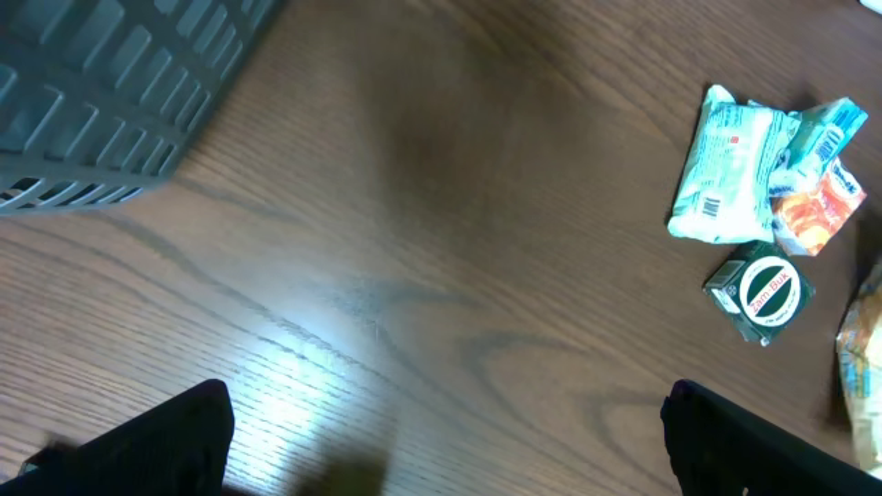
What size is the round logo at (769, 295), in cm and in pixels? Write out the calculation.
Actual size ≈ 5.5 cm
Edges: (769, 256), (769, 325)
Size in pixels = 325 - 256 = 69 px
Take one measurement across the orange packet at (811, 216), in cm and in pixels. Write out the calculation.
Actual size ≈ 7.9 cm
Edges: (777, 241), (856, 183)
Size in pixels = √((856 - 777)² + (241 - 183)²) = 98 px
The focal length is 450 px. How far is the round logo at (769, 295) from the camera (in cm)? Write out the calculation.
Depth = focal length · actual size / size in pixels = 450 · 5.5 / 69 = 35.9 cm
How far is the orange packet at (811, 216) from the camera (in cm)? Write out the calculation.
Depth = focal length · actual size / size in pixels = 450 · 7.9 / 98 = 36.3 cm
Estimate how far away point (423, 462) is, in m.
0.34
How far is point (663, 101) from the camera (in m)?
0.36
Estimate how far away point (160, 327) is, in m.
0.31
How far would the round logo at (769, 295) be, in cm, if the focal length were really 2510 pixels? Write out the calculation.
Depth = focal length · actual size / size in pixels = 2510 · 5.5 / 69 = 200.1 cm
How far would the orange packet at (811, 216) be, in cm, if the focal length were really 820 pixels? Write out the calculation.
Depth = focal length · actual size / size in pixels = 820 · 7.9 / 98 = 66.1 cm
